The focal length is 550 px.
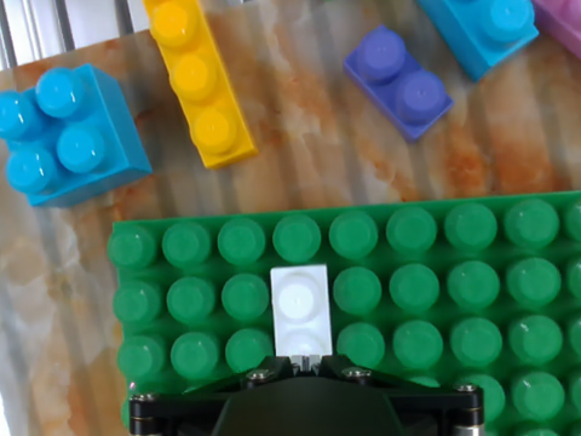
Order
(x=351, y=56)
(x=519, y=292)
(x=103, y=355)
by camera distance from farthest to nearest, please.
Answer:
(x=103, y=355), (x=351, y=56), (x=519, y=292)

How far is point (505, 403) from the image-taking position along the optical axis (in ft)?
1.002

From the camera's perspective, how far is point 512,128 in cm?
32.6

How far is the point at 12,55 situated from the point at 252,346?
0.797 feet

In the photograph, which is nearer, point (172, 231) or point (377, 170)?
point (172, 231)

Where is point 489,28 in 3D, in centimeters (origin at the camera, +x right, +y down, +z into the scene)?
(10.0, -9.6, 27.5)

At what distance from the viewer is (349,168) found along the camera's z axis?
337mm

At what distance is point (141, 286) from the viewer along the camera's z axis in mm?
314

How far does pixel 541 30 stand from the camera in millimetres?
323

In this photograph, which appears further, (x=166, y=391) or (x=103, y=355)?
(x=103, y=355)

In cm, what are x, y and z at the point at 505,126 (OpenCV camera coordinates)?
(12.9, -5.5, 32.6)

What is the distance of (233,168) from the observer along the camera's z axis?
1.131 feet

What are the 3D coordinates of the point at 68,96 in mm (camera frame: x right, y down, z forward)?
(-118, -65, 297)

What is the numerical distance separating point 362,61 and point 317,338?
15.3 cm

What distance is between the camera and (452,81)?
329 millimetres

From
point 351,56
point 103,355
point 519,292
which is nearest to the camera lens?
point 519,292

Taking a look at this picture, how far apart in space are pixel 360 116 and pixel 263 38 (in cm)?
7.7

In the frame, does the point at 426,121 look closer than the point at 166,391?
Yes

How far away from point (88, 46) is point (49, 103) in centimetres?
7.3

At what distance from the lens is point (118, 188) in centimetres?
35.3

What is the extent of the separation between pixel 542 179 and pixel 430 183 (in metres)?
0.066

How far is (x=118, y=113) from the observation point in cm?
32.9

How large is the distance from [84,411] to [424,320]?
0.226 meters
